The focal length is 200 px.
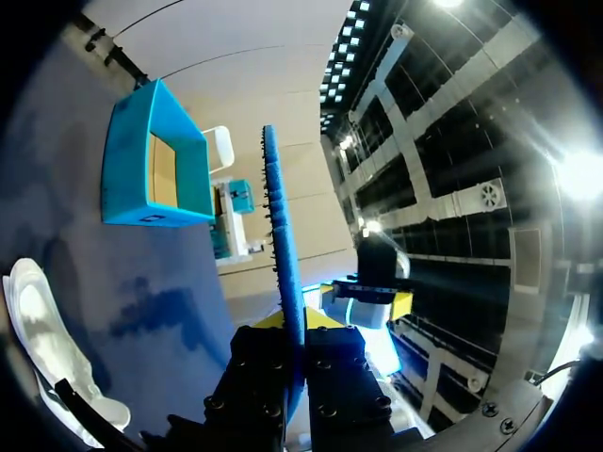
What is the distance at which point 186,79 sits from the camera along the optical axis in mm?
1311

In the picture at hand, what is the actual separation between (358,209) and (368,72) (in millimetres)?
4848

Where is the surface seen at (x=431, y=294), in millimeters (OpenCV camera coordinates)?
(3737, 1801, 4556)

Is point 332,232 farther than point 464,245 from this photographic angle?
No

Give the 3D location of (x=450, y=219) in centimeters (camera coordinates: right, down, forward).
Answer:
(355.7, -25.8, 369.2)

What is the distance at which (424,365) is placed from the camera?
462.3 centimetres

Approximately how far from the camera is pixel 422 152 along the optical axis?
3.916 meters

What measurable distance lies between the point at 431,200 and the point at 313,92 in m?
3.803

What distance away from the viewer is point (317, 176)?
2484 mm

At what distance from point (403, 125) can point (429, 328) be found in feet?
19.184

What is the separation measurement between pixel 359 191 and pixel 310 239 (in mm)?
5153

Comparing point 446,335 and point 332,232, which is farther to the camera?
point 446,335

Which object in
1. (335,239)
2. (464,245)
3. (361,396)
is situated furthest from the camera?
(464,245)

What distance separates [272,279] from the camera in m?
2.154

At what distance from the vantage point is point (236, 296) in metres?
2.062

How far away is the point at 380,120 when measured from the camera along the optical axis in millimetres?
4835

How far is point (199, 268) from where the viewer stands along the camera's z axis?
27.82 inches

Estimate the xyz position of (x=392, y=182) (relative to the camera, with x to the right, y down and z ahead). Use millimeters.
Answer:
(2706, -1415, 5234)

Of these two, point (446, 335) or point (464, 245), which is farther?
point (446, 335)

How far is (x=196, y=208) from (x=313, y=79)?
2118mm

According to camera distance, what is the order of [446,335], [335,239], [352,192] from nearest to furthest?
[335,239]
[446,335]
[352,192]

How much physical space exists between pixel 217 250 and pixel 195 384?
1468mm

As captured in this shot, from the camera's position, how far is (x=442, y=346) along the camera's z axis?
157.16 inches
